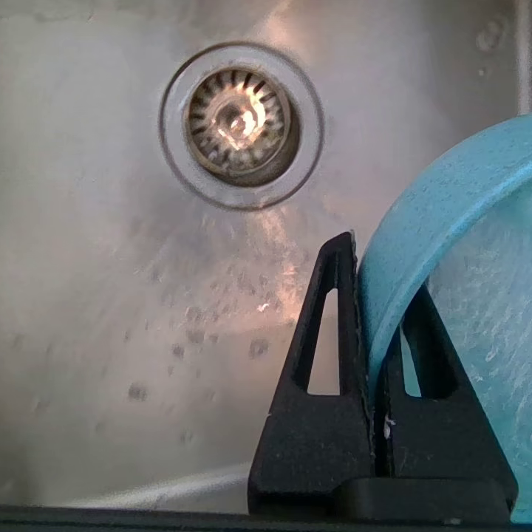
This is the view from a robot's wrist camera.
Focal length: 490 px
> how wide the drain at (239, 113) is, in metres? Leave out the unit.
0.122
